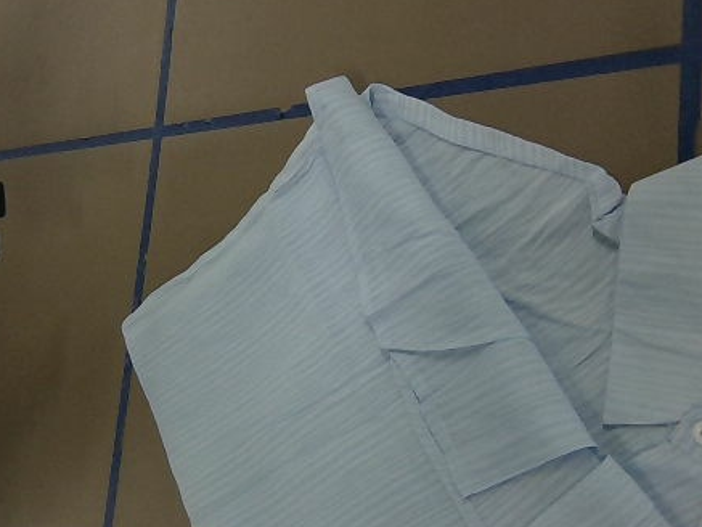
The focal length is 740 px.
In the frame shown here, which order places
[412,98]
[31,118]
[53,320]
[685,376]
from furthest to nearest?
[31,118] > [53,320] > [412,98] > [685,376]

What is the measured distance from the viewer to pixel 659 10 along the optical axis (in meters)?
0.393

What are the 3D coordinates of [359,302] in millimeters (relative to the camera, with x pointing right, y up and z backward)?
(5, -24, -460)

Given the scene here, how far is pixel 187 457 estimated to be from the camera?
0.515 metres

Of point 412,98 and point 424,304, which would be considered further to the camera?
point 412,98

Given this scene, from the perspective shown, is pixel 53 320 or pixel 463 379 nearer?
pixel 463 379

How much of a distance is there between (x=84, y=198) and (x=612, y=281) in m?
0.446

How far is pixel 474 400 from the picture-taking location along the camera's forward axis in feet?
1.344

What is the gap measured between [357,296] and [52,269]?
0.324 meters

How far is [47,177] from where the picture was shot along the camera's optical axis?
2.193 ft

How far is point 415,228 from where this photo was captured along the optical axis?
43.9 centimetres

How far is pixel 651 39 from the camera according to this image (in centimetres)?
39.2

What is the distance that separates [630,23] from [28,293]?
53.3 cm

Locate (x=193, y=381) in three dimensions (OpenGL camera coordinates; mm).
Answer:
(-112, -84, -525)

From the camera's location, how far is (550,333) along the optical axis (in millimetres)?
397

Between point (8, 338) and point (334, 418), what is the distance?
36.6 centimetres

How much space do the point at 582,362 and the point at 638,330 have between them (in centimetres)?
3.2

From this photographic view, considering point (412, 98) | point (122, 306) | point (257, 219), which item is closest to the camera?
point (412, 98)

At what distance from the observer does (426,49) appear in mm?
466

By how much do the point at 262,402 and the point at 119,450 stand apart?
148mm

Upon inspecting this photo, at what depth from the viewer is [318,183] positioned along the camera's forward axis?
0.492m

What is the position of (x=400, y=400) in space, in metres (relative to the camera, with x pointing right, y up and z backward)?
(0.029, -0.080, -0.436)
